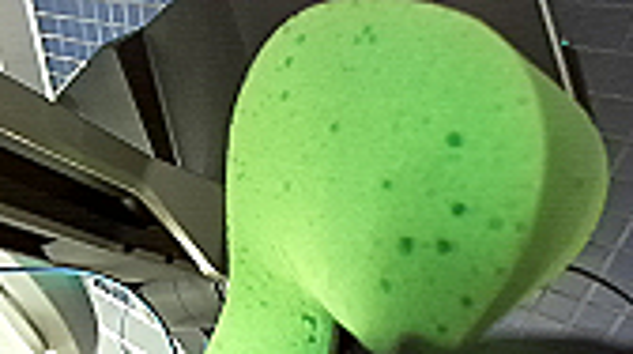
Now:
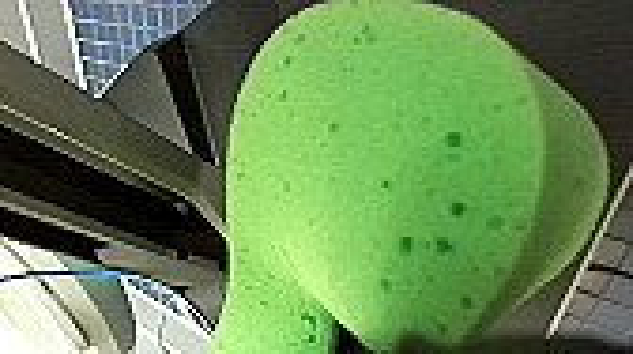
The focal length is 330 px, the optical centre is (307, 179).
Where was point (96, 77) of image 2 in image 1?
[59, 73]
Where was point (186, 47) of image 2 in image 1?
[148, 44]
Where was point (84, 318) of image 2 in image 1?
[41, 319]
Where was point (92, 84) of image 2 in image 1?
[55, 80]
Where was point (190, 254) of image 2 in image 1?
[136, 248]
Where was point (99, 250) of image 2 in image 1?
[46, 246]
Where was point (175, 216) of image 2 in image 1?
[124, 212]
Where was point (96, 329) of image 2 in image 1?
[54, 332]
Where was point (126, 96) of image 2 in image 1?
[84, 91]
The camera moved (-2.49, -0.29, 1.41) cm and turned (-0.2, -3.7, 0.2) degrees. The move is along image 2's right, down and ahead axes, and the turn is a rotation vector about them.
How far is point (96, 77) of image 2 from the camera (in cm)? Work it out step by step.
Same point in image 1: (59, 73)
Lens distortion: small
With the camera's turn undone = (59, 73) rotated by (0.2, 3.7, -0.2) degrees = (90, 77)
Disparity in x = 90 - 96 = -6 px, too small to triangulate
Depth by eye ≈ 95.5 cm
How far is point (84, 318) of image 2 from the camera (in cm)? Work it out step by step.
Same point in image 1: (41, 319)
Lens distortion: small
With the camera's turn undone = (41, 319) rotated by (0.2, 3.7, -0.2) degrees = (75, 312)
Disparity in x = 75 - 84 = -9 px, too small to triangulate
Depth by eye ≈ 54.9 cm
